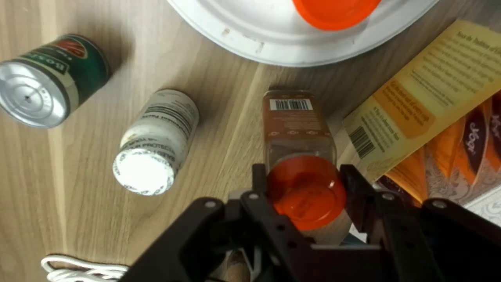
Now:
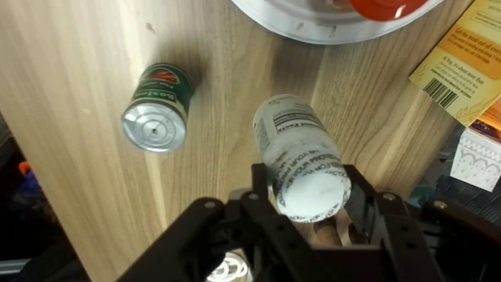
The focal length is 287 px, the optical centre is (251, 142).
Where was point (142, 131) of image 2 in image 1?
[13, 94]
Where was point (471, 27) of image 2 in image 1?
[404, 83]
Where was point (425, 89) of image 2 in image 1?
[350, 135]
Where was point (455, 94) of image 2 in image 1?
[372, 146]
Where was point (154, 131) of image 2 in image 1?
[27, 98]
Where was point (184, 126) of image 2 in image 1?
[65, 104]
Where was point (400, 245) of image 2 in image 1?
on the gripper
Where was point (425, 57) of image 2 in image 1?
[360, 104]
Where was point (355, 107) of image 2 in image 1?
hidden
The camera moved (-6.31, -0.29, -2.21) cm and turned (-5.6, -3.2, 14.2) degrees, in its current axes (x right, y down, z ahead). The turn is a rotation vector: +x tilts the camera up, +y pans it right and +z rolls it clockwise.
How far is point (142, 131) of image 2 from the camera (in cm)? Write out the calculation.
Same point in image 1: (13, 94)
Lens distortion: small
With the camera's turn undone = (13, 94) rotated by (5.6, 3.2, -14.2) degrees = (29, 124)
Shift in x = 29 − 142 = -113 px
Pixels from centre = 29 − 251 = -222 px
Depth = (focal length × move right − pixels from centre × move ahead) / shift = (287 × (-6.31) − (-222) × (-2.21)) / (-113) = (-1810.97 − 490.62) / (-113) = -2301.59 / (-113) = 20.4 cm
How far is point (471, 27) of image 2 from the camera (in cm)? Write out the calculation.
Same point in image 1: (404, 83)
Lens distortion: small
With the camera's turn undone = (404, 83) rotated by (5.6, 3.2, -14.2) degrees = (406, 10)
Shift in x = 406 − 471 = -65 px
Pixels from centre = 406 − 251 = 155 px
Depth = (focal length × move right − pixels from centre × move ahead) / shift = (287 × (-6.31) − 155 × (-2.21)) / (-65) = (-1810.97 − (-342.55)) / (-65) = -1468.42 / (-65) = 22.6 cm
